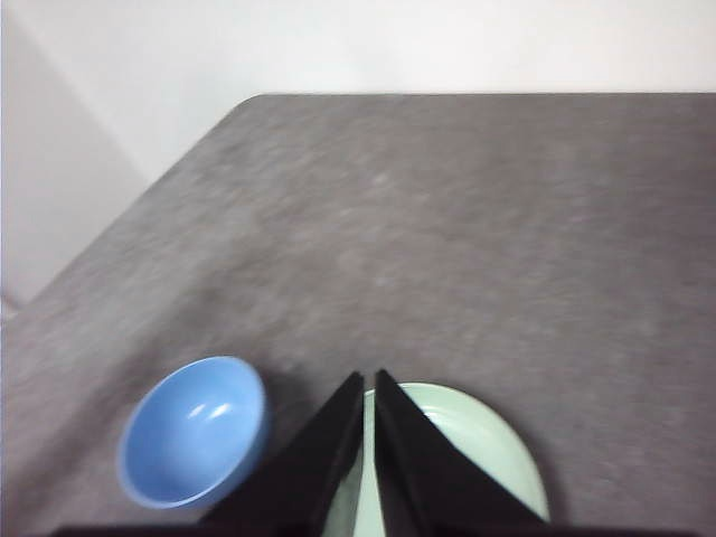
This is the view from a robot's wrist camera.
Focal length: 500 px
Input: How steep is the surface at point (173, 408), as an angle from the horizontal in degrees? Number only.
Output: 63
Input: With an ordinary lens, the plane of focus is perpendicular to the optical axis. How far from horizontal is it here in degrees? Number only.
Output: 47
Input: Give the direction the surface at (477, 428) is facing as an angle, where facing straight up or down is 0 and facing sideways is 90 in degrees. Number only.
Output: 45
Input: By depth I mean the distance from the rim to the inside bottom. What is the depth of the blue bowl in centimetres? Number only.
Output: 5
